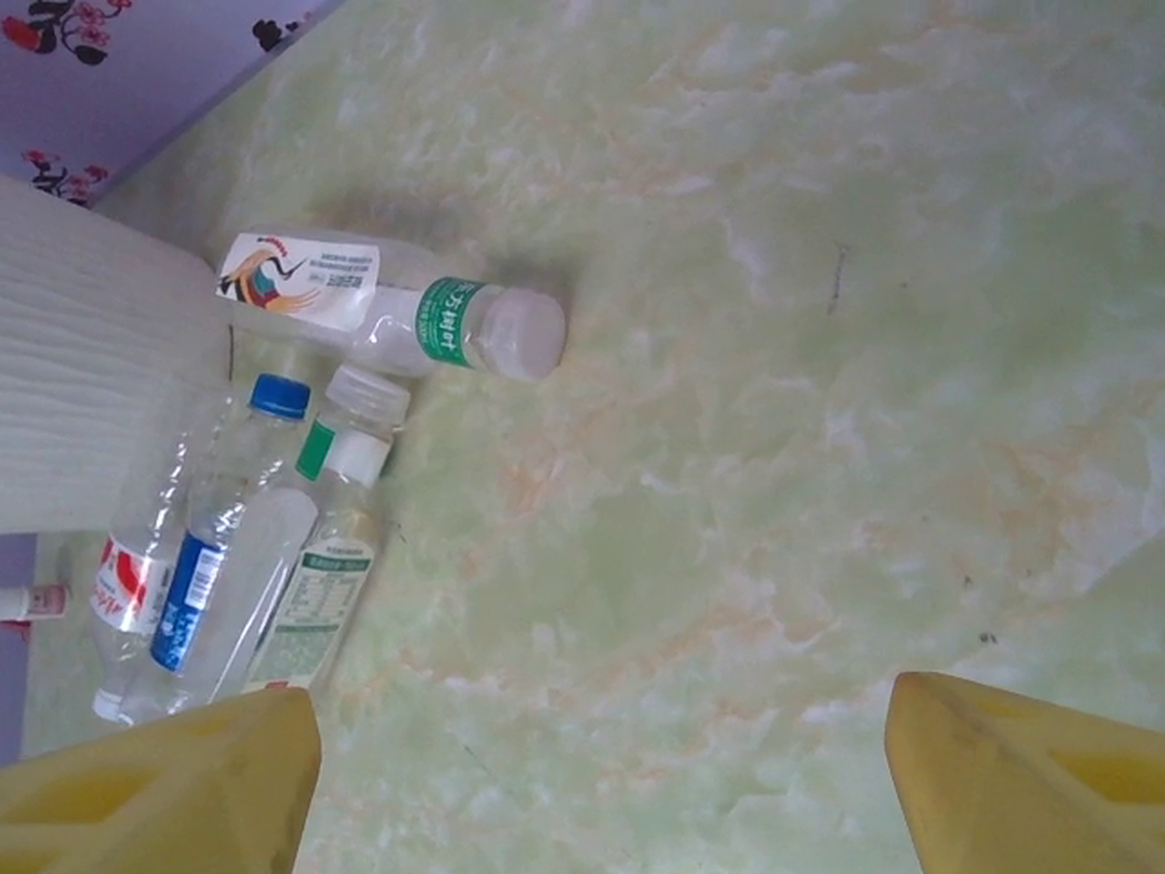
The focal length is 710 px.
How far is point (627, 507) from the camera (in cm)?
30.4
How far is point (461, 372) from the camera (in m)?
0.371
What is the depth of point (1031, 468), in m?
0.223
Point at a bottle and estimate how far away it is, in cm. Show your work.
Location: (142, 541)
Edges: (102, 664), (197, 386)
Span in pixels = √((197 - 102)² + (664 - 386)²) = 294 px
Physical span ≈ 18.7 cm
Distance = focal length × physical span / span in pixels = 710 × 18.7 / 294 = 45.2 cm
